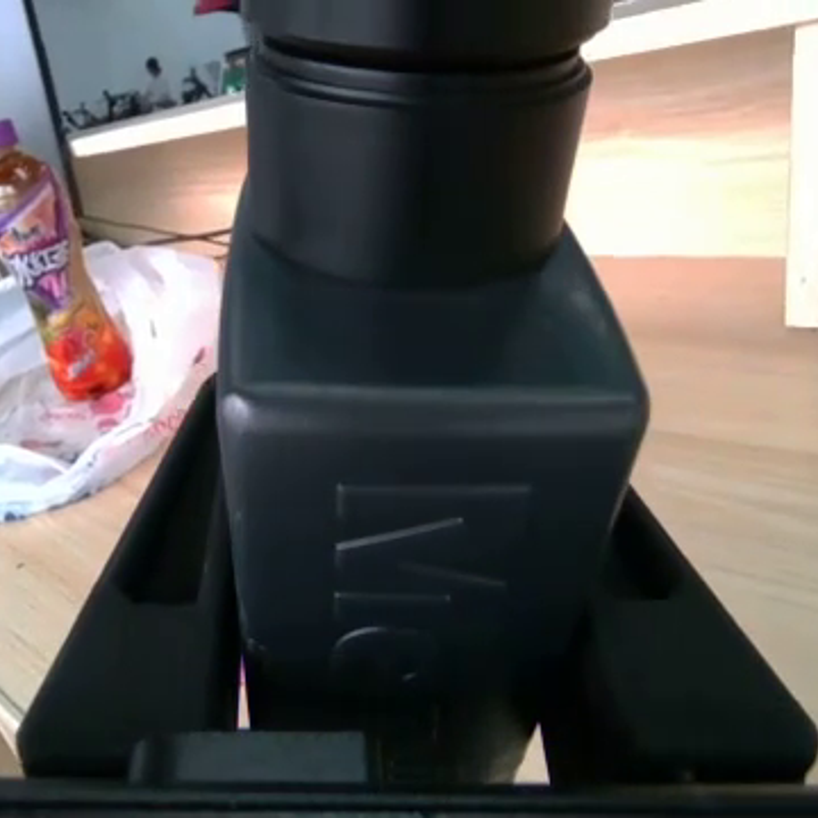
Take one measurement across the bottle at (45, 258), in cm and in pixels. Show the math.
Real size ~ 5.8 cm
Edge pixels: (9, 273), (81, 244)
Size in pixels = sqrt((81 - 9)**2 + (273 - 244)**2) = 78 px
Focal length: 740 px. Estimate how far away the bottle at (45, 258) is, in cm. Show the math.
Depth = focal length * real size / size in pixels = 740 * 5.8 / 78 = 55.0 cm
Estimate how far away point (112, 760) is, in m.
0.064
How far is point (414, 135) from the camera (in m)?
0.061
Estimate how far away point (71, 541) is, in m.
0.429
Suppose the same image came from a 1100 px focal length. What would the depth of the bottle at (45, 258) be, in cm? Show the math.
Depth = focal length * real size / size in pixels = 1100 * 5.8 / 78 = 81.8 cm
